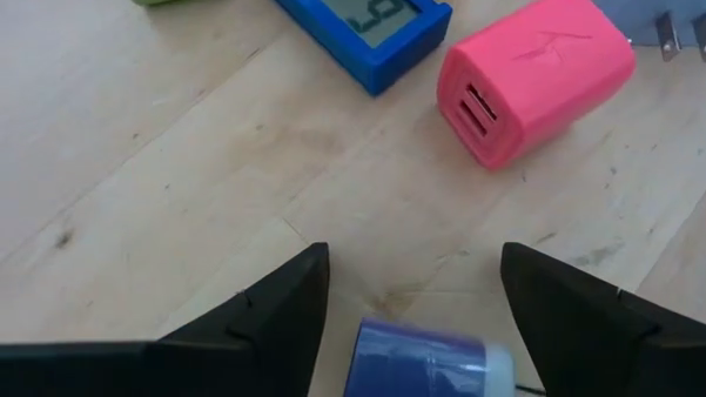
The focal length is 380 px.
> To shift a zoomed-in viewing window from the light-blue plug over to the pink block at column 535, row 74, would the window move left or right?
Left
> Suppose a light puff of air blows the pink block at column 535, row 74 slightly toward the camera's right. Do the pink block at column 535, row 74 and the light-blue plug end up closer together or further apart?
Closer together
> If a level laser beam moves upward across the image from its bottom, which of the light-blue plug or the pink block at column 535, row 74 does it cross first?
The pink block
